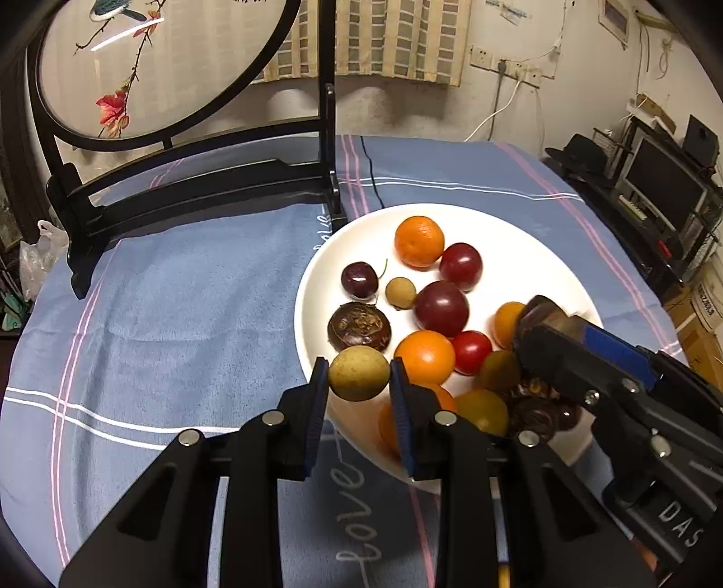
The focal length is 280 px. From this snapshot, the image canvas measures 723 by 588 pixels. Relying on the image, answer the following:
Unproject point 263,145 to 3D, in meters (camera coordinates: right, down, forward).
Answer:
(-0.167, -0.268, 0.418)

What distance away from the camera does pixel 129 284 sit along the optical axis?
221mm

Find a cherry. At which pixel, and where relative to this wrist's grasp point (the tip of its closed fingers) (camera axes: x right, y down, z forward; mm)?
(359,279), offset (2, -47, 70)

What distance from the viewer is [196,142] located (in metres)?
0.21

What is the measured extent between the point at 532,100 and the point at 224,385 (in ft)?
4.26

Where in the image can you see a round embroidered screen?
(149, 68)

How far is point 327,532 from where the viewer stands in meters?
0.12

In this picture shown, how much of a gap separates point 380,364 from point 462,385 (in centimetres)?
8.9

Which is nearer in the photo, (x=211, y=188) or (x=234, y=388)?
(x=234, y=388)

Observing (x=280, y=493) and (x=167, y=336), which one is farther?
(x=167, y=336)

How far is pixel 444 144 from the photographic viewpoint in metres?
0.46

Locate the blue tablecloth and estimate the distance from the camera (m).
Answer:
(181, 294), 0.220 m

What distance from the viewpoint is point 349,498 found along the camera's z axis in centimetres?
13.1

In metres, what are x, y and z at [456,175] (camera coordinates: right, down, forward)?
(0.151, -0.186, 0.378)

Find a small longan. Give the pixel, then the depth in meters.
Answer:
(400, 293), 0.202 meters

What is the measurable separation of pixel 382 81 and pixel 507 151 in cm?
52.5

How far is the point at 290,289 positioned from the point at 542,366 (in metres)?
0.19

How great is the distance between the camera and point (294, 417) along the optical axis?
81 mm

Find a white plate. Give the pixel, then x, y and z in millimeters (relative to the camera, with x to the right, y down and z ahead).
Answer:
(519, 260), at (161, -37, 241)

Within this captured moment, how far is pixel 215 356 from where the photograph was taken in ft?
0.60

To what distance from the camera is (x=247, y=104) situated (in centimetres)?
70.0

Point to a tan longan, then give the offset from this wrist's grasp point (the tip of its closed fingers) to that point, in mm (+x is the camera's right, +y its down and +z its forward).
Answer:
(358, 373), offset (1, -4, -21)

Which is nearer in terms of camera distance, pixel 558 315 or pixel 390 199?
pixel 558 315
